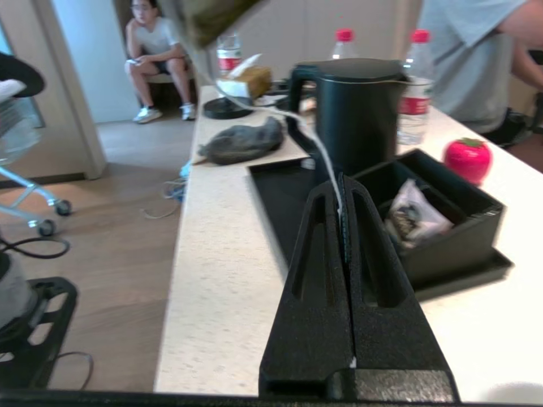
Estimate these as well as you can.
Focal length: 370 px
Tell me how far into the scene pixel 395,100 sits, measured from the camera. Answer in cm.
47.6 cm

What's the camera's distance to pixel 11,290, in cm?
45.7 cm

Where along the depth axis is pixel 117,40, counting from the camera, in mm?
3541 mm

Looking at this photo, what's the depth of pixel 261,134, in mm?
744 mm

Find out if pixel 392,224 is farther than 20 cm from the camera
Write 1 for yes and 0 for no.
1

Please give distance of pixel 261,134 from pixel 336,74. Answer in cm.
28.9 cm

